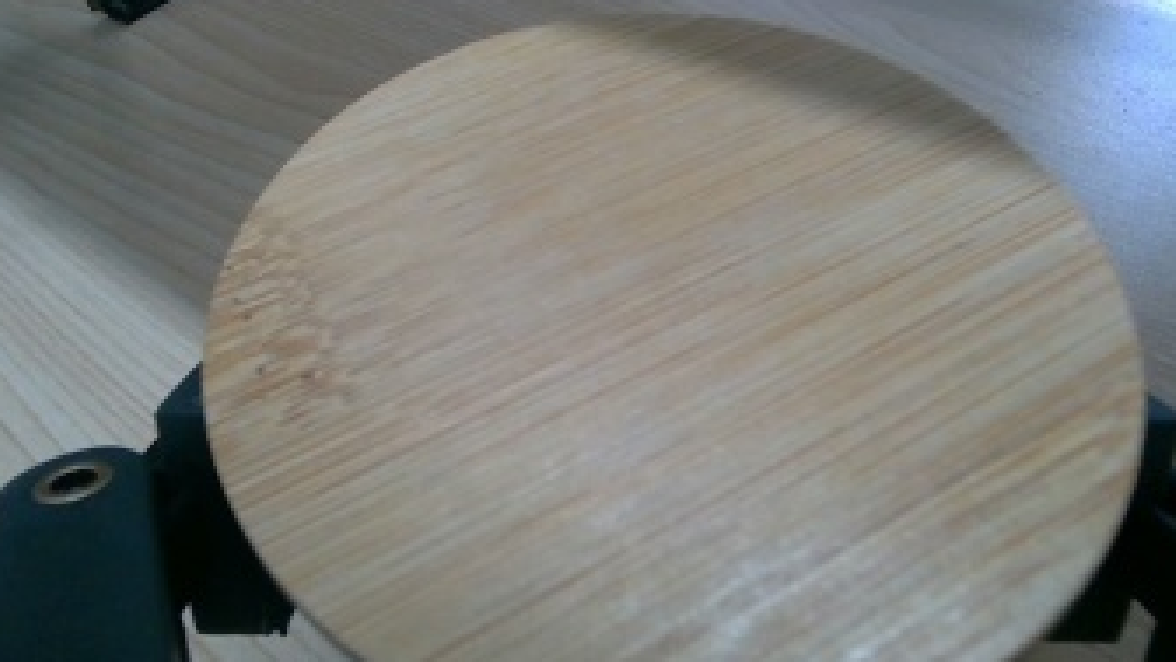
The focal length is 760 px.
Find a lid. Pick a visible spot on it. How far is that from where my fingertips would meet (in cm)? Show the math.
Where the fingertips would meet: at (614, 312), depth ≈ 11.2 cm
Lid: at (673, 323), depth ≈ 5.0 cm
Forward = object depth - fingertip depth = 5.0 - 11.2 = -6.2 cm
Right of the fingertips ≈ -0.1 cm
Down from the fingertips ≈ -0.3 cm
Straight-line distance = √(forward² + right² + down²) = √((-6.2)² + (-0.1)² + (-0.3)²) = 6.2 cm
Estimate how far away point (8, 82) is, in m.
0.24
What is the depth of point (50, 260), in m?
0.18
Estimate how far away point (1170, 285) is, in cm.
15.6
